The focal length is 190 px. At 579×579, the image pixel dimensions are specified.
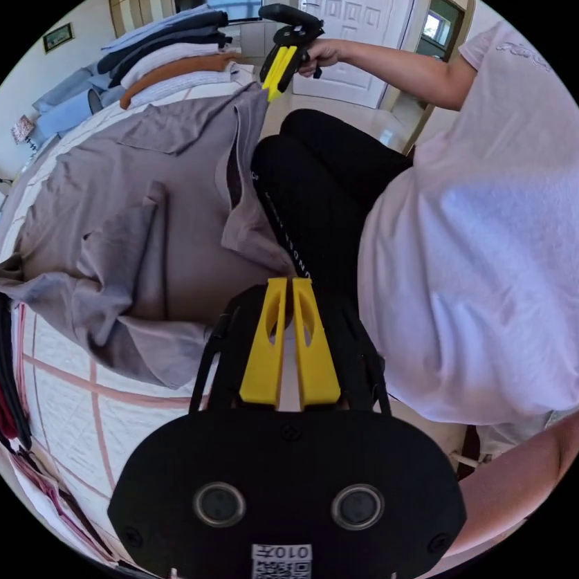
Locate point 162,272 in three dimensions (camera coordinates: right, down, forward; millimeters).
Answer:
(-148, -19, 197)

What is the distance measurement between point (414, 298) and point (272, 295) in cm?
13.8

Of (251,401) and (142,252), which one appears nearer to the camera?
(251,401)

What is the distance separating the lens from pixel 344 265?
27.9 centimetres

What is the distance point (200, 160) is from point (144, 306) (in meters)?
0.25

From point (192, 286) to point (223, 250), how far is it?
60 millimetres

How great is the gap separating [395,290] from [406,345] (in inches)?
2.22

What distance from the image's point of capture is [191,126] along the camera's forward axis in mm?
272

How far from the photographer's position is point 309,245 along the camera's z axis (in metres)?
0.31

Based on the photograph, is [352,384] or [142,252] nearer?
[352,384]

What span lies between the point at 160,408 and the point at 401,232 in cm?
32.2

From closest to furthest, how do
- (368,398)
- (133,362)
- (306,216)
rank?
1. (368,398)
2. (133,362)
3. (306,216)

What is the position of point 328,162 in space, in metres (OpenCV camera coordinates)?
(0.080, -0.253, 0.335)

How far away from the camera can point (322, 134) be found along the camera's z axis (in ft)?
1.13

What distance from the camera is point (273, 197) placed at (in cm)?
35.0

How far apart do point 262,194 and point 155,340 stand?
33.6cm

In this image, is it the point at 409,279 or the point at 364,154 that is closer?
the point at 409,279

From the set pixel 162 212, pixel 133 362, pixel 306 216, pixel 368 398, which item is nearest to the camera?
pixel 368 398

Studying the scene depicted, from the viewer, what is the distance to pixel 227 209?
0.852 feet

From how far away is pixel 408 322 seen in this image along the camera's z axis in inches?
6.56

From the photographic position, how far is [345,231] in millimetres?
288

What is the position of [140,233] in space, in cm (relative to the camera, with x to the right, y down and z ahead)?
(-17.9, -6.6, 18.6)

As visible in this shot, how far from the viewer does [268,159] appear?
1.148 ft
